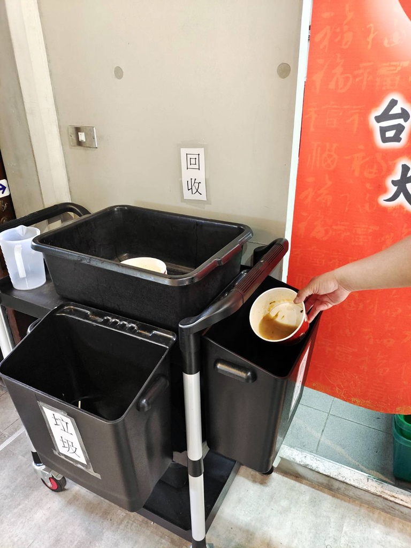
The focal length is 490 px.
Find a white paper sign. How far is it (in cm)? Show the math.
Location: (299, 379)
Endpoints: (289, 417), (310, 343)
Span in pixels = sqrt((310 - 289)**2 + (417 - 343)**2) = 77 px
Physical span ~ 20.8 cm
Distance from the camera = focal length * physical span / span in pixels = 490 * 20.8 / 77 = 132.4 cm
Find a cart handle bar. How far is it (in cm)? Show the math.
Location: (235, 292)
Endpoints: (180, 343), (287, 245)
Span in pixels = sqrt((287 - 180)**2 + (343 - 245)**2) = 145 px
Physical span ~ 33.7 cm
Distance from the camera = focal length * physical span / span in pixels = 490 * 33.7 / 145 = 113.9 cm
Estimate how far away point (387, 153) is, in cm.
124.9
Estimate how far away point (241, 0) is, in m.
1.281
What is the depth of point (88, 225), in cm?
148.8
